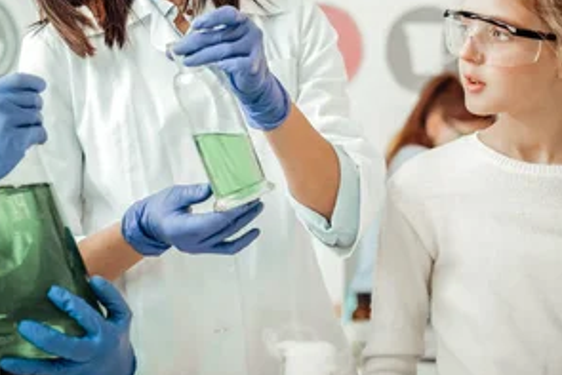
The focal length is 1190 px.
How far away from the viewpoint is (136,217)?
134cm

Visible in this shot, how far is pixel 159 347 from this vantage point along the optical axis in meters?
1.49

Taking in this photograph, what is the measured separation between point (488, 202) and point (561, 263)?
0.35ft

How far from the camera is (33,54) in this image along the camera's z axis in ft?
4.84

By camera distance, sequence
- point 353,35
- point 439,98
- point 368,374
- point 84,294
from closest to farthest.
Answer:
1. point 84,294
2. point 368,374
3. point 439,98
4. point 353,35

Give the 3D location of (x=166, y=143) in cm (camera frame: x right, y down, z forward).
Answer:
(-14, -5, 149)

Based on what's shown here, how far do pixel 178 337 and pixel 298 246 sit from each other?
20 cm

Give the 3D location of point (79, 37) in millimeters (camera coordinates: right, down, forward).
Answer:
(-250, -186, 1467)

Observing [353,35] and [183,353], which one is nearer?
[183,353]

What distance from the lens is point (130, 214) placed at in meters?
1.35

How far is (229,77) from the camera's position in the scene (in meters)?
1.18

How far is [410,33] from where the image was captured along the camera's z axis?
13.4 ft

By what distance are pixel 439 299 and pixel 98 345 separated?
0.43 m

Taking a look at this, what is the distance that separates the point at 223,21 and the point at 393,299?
1.23ft

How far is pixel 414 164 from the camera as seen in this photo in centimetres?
142

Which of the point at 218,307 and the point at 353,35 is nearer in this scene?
the point at 218,307

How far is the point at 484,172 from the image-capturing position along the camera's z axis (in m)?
1.37

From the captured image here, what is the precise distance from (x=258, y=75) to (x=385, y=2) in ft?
9.69

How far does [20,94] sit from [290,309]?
584mm

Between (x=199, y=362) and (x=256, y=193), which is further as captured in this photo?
(x=199, y=362)

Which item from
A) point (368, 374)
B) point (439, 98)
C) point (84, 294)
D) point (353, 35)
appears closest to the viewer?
point (84, 294)

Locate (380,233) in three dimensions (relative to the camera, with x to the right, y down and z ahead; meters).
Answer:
(0.11, 0.05, 1.35)

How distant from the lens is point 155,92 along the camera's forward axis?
1.50 meters
